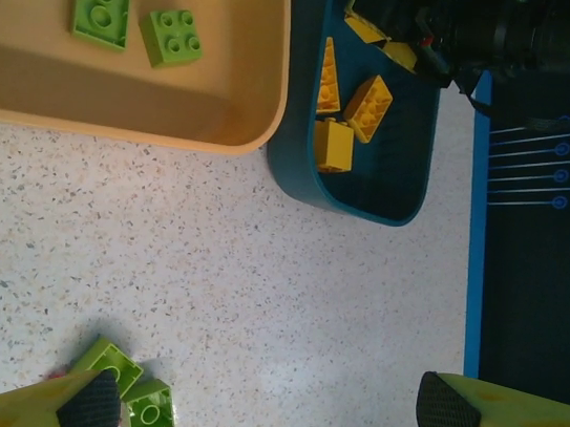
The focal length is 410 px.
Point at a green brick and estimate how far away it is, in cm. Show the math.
Position in the image: (100, 12)
Edge pixels: (74, 17), (127, 21)
Size in the image = √((127 − 74)² + (21 − 17)²) = 53 px
Real size ≈ 3.2 cm
Distance = focal length × real size / size in the image = 410 × 3.2 / 53 = 24.8 cm
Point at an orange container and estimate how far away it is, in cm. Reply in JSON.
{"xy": [33, 75], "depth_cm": 23.9}
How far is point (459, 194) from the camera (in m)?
0.568
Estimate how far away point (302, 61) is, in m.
0.312
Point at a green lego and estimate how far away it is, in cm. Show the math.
Position in the image: (168, 30)
Edge pixels: (145, 42), (196, 31)
Size in the image = √((196 − 145)² + (42 − 31)²) = 52 px
Real size ≈ 3.6 cm
Distance = focal length × real size / size in the image = 410 × 3.6 / 52 = 28.4 cm
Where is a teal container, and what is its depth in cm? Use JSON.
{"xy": [382, 190], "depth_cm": 42.0}
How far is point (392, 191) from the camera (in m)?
0.412
